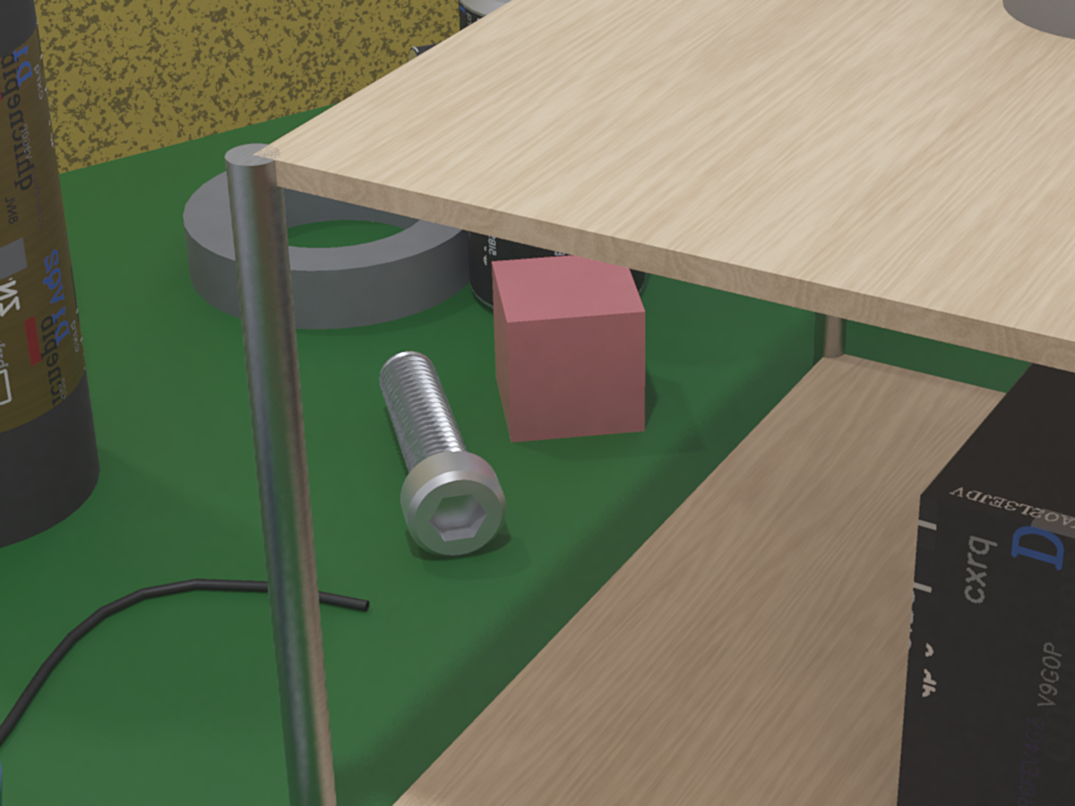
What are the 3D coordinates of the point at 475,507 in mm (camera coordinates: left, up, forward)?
(19, -32, 681)

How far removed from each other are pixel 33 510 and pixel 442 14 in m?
0.749

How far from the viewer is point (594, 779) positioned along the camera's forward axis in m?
0.580

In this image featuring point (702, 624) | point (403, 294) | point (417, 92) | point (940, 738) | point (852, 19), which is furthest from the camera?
point (403, 294)

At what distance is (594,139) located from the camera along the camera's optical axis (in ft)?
1.491

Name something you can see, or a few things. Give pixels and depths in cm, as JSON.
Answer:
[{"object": "bolt", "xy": [439, 464], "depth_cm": 67.2}]

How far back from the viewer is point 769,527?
682 millimetres

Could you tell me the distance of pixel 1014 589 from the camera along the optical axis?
517mm

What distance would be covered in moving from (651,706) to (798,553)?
0.088 meters

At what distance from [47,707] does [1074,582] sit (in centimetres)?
28.8

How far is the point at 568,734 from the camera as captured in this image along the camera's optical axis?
23.47 inches

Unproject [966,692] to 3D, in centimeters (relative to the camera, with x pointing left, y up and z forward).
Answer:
(-10.4, -7.0, 53.8)

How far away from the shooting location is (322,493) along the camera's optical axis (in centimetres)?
71.6

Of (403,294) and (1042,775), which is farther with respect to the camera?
(403,294)

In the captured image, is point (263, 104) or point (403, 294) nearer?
point (403, 294)

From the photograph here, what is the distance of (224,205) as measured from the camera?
0.854 metres

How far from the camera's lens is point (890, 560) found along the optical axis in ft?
2.183

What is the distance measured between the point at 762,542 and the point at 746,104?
0.765ft
